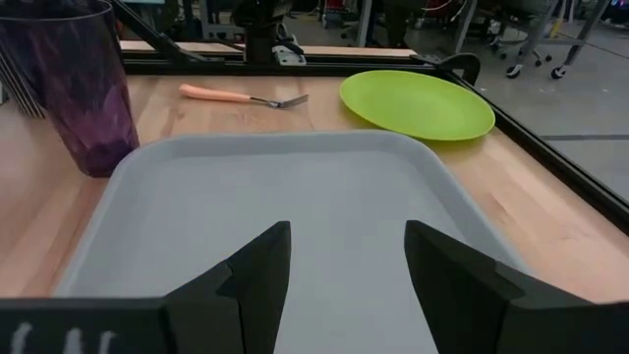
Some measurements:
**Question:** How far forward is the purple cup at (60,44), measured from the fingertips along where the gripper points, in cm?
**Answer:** 17.8 centimeters

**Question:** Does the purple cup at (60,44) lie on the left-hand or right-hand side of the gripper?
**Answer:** left

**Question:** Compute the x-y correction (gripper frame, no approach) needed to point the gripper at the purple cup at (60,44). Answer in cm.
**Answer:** 21.6 centimeters left and 6.8 centimeters up

